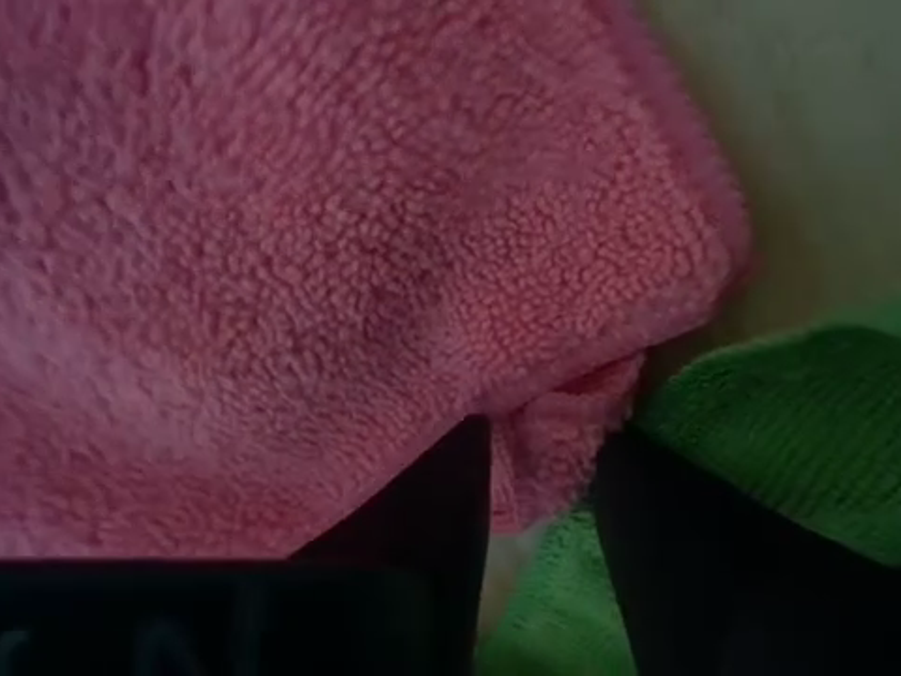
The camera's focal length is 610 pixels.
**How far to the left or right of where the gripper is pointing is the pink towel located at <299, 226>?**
4.3 centimetres to the left

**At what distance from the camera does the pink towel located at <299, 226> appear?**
approx. 9.9 centimetres

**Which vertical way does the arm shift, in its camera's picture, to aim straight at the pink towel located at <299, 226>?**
up

